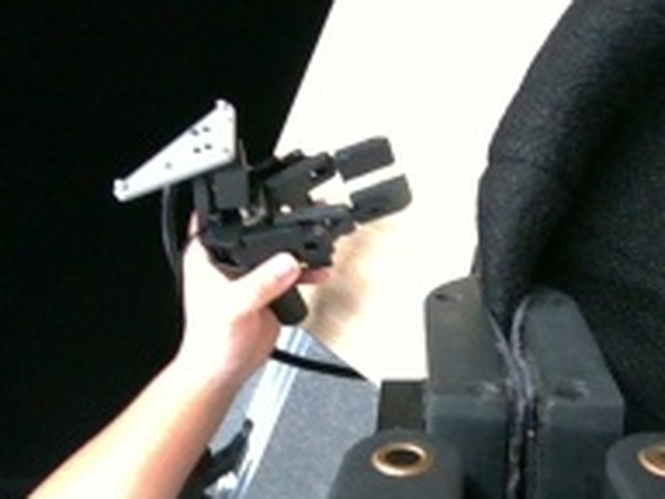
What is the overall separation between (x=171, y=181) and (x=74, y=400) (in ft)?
3.549

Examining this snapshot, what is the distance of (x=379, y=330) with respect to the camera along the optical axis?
55.6 centimetres

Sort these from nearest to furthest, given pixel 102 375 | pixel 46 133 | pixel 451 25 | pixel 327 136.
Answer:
pixel 451 25, pixel 327 136, pixel 46 133, pixel 102 375

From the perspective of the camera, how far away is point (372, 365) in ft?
1.819

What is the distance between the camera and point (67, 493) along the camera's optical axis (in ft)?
1.844

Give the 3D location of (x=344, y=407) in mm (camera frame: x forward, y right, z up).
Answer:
(1658, 32, -349)

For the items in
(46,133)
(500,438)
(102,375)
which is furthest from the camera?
(102,375)

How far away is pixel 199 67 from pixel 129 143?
17.3cm

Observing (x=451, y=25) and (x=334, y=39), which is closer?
(x=451, y=25)

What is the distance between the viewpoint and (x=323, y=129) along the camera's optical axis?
2.222ft

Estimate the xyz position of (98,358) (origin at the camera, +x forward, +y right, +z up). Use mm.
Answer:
(1426, -420, -201)

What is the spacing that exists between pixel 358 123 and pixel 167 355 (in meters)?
0.975

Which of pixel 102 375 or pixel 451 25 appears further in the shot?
pixel 102 375

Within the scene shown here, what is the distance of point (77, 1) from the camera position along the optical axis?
3.934 ft

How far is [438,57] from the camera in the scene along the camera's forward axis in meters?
0.583

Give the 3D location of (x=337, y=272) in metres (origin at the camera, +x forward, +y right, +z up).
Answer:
(0.612, 0.007, -0.019)

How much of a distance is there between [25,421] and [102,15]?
712mm

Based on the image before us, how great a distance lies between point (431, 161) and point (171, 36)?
845 millimetres

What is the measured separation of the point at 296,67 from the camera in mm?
1420

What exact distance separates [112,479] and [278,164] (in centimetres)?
25.3

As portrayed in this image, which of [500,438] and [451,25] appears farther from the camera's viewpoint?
[451,25]

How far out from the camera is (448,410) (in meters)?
0.082

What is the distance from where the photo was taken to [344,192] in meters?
0.584
